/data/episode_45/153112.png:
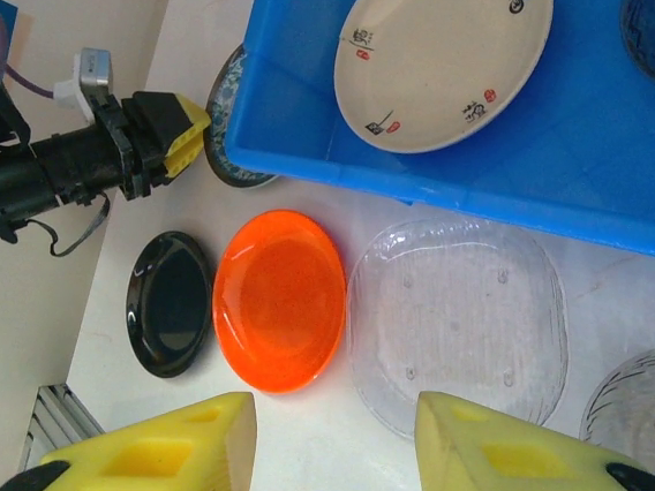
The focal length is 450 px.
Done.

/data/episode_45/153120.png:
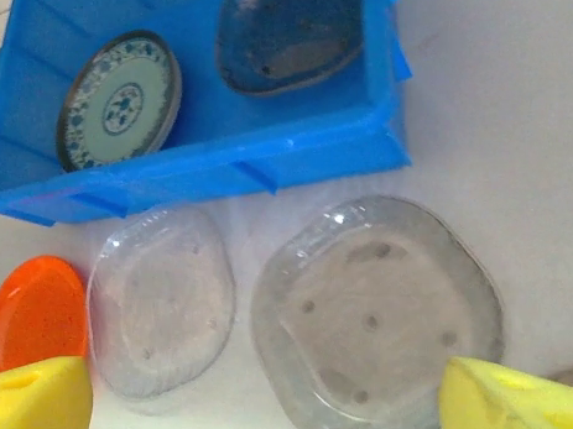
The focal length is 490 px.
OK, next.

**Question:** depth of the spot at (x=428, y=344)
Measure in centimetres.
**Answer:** Depth: 29 centimeters.

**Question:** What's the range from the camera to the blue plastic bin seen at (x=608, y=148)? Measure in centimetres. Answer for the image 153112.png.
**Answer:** Approximately 25 centimeters.

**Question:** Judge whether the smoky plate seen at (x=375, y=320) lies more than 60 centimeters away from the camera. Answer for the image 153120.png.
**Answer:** No.

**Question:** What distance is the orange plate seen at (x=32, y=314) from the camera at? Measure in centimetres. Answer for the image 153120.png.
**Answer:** About 44 centimeters.

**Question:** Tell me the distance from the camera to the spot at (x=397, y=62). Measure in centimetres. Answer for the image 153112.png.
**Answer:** Somewhere near 33 centimeters.

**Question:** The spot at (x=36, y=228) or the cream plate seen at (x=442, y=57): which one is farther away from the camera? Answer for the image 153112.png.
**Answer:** My answer is the spot at (x=36, y=228).

